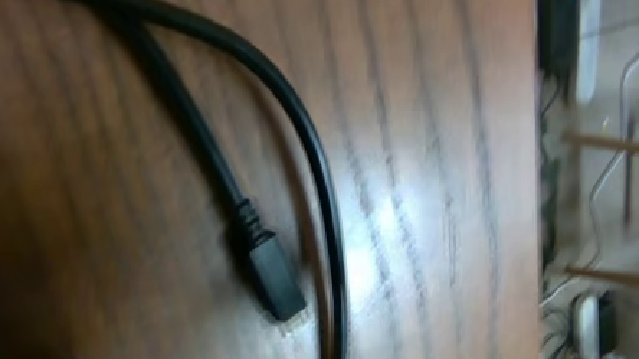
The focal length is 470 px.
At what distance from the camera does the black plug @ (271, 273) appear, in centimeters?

11 cm

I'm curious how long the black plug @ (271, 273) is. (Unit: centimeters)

3 cm

